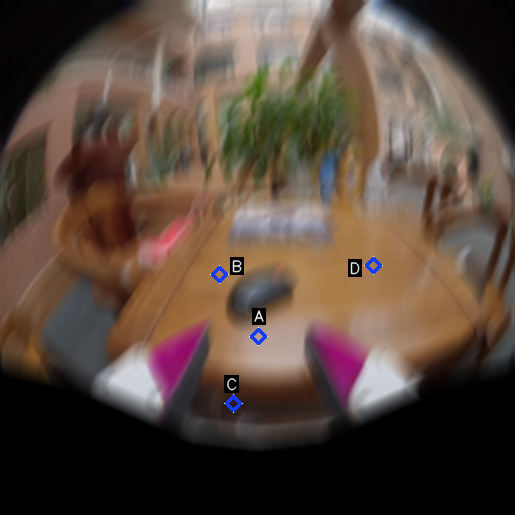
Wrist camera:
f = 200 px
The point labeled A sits twenty-three centimetres from the camera.
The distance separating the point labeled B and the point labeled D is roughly twenty-eight centimetres.
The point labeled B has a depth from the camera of thirty-four centimetres.
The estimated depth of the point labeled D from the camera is thirty-three centimetres.
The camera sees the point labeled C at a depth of fifty centimetres.
